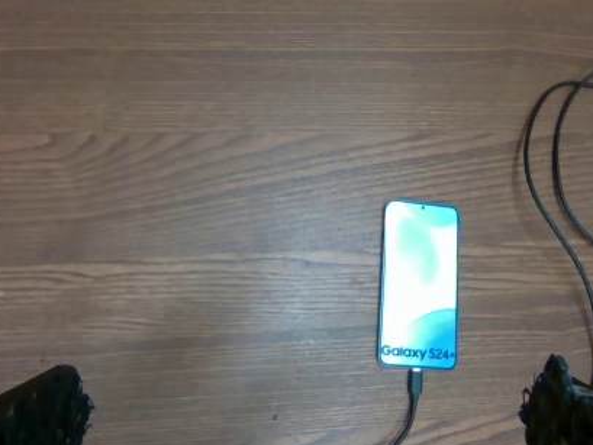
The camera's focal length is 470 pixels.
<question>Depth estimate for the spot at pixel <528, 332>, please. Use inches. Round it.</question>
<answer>18 inches.</answer>
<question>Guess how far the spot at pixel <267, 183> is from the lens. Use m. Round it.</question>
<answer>0.46 meters.</answer>
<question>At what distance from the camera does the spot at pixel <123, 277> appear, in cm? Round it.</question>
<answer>43 centimeters.</answer>
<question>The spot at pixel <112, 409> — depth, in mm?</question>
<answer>403 millimeters.</answer>
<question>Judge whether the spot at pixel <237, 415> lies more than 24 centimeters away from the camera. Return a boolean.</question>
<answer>True</answer>
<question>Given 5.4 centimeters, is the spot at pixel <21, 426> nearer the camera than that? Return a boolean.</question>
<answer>False</answer>
